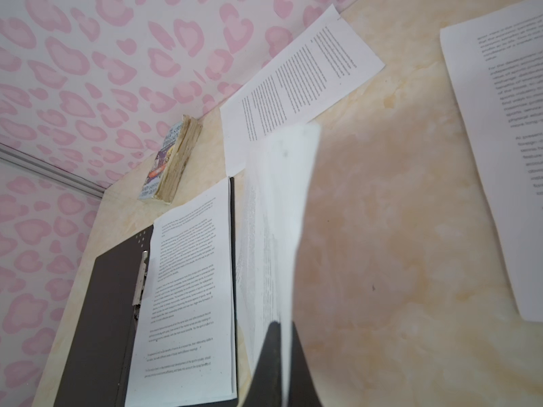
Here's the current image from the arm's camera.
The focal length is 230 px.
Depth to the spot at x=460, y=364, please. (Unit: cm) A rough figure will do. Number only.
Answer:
16
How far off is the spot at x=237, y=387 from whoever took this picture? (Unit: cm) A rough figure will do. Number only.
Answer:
26
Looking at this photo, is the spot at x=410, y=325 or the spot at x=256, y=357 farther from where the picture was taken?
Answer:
spot at x=256, y=357
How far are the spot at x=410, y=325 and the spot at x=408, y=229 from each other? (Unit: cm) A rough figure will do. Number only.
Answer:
8
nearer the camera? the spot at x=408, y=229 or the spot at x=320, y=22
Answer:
spot at x=408, y=229
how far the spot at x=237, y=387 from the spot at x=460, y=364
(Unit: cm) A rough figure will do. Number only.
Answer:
22
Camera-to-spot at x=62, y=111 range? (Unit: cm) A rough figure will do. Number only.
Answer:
60
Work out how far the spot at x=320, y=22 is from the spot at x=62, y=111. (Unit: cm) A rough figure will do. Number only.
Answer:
65
